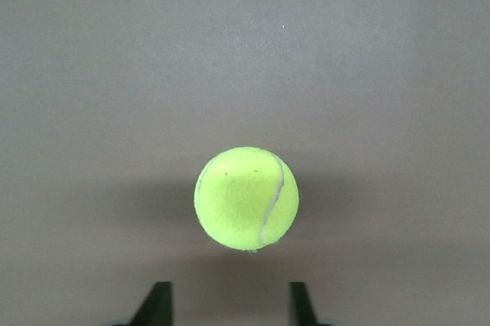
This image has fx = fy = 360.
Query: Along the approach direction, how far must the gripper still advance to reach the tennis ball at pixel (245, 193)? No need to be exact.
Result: 4cm from the fingertips.
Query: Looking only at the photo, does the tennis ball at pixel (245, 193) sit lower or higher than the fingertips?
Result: In the photo, the tennis ball at pixel (245, 193) appears higher than the fingertips.
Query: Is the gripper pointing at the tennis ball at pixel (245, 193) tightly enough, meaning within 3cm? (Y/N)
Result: N
